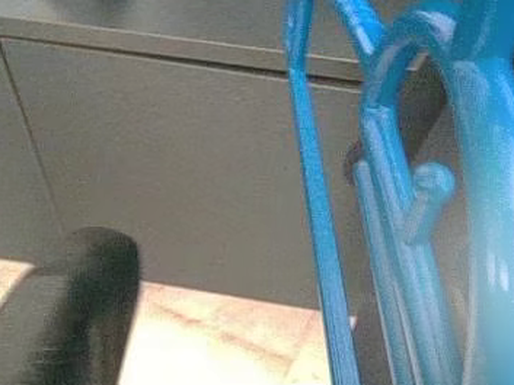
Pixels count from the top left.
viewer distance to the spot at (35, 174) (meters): 0.52
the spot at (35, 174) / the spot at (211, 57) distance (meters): 0.22
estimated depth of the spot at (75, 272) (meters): 0.08
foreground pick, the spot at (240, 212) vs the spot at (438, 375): spot at (438, 375)
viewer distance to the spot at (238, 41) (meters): 0.40
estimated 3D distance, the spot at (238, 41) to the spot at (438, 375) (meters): 0.33
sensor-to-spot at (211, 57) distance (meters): 0.40
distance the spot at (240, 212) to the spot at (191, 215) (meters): 0.05
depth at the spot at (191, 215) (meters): 0.54
